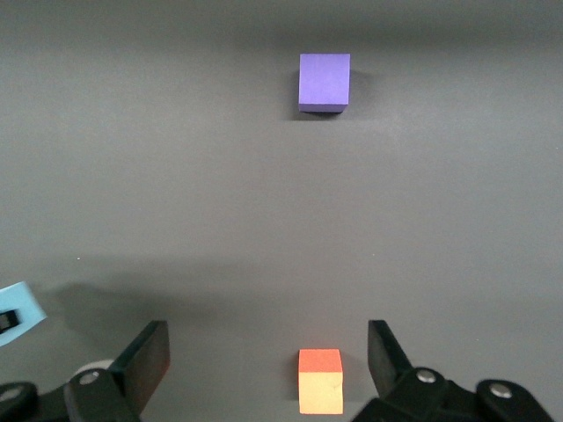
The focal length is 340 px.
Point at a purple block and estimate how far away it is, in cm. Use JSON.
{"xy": [323, 72], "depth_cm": 41.5}
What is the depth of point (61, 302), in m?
0.54
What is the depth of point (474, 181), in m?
0.47
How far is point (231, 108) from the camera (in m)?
0.48
